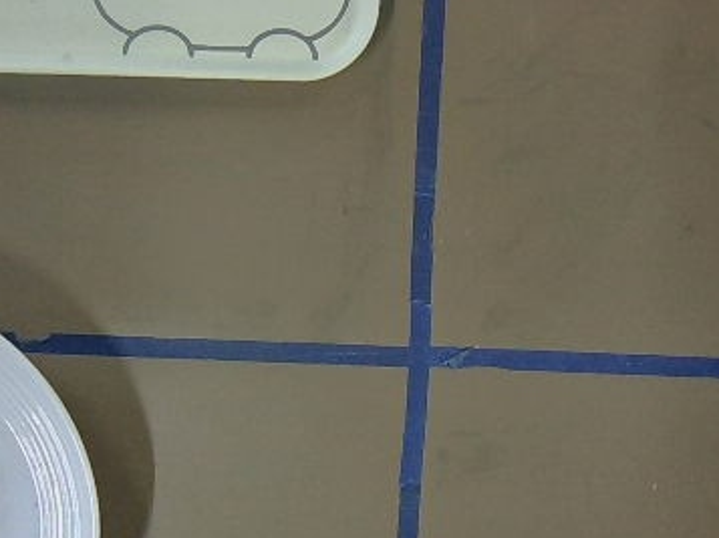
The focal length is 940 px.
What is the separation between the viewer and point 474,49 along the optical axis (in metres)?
0.432

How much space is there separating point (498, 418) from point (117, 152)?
0.717ft

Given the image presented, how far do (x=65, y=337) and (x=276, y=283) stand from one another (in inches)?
4.08

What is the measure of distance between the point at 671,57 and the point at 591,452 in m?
0.189

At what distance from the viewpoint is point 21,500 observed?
42.8cm

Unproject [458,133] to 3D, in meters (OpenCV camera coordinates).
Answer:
(0.046, -0.062, 0.436)

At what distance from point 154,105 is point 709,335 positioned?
282mm

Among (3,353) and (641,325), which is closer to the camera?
(3,353)

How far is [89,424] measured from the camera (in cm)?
44.7

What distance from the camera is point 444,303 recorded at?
0.443 meters

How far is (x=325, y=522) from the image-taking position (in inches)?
17.83

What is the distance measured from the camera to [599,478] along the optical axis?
453 millimetres

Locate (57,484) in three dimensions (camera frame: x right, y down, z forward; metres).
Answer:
(-0.136, 0.097, 0.417)

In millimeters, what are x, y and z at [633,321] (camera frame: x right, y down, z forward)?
(130, 25, 445)

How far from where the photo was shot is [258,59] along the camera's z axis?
0.430m

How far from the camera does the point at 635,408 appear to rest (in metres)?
0.449

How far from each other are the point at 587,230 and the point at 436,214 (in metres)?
0.071

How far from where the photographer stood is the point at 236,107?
0.433m

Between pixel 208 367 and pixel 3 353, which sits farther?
pixel 208 367

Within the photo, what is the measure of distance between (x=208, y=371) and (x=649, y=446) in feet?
0.708
